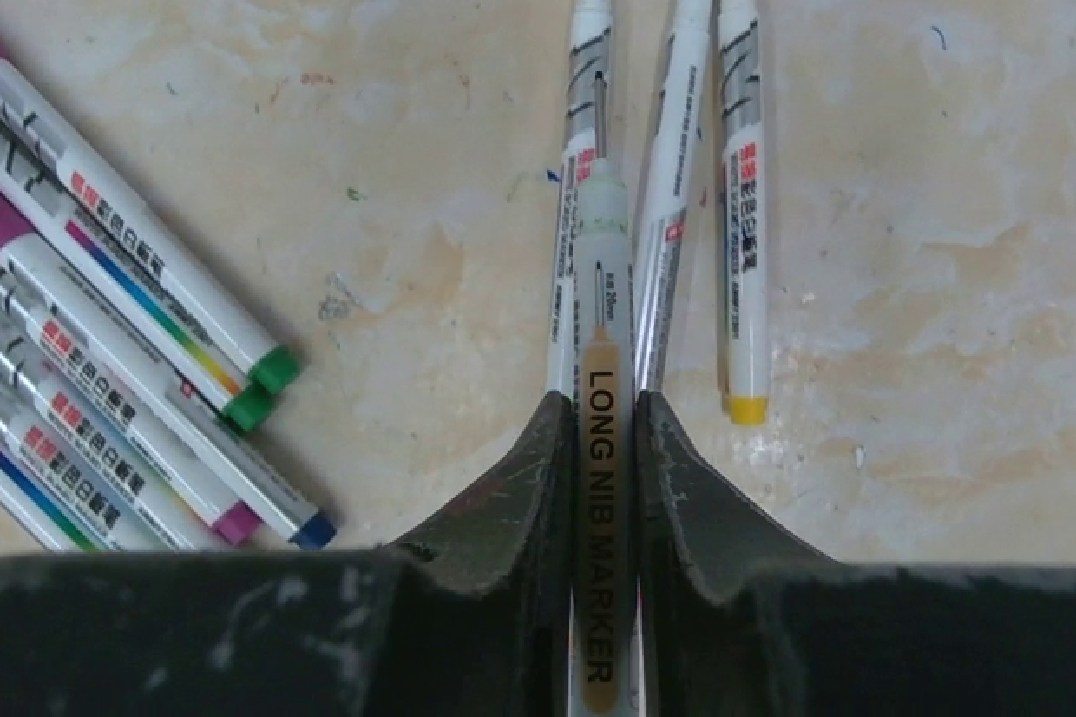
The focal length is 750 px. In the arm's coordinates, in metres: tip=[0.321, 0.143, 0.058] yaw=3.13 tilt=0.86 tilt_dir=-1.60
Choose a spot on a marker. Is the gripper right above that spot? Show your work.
Marker: pixel (599, 268)
Spot straight below the gripper: (612, 409)
Offset right in the picture ≈ -0.003 m
Offset up in the picture ≈ 0.027 m
Picture right, in the arm's axes = (cos(yaw), sin(yaw)) = (cos(3.13), sin(3.13)) = (-1.000, 0.012)
Picture up, in the arm's axes = (-sin(yaw), cos(yaw)) = (-0.012, -1.000)
Move = offset right · picture right + offset up · picture up = -0.003 · (-1.000, 0.012) + 0.027 · (-0.012, -1.000) = (0.003, -0.027) m
New position = tip + move = (0.321, 0.143) + (0.003, -0.027) = (0.324, 0.116) m
Length of the move = √(0.003² + (-0.027)²) = 0.027 m
Lined up (within 0.02 m)? 0.027 ≥ 0.02, so no
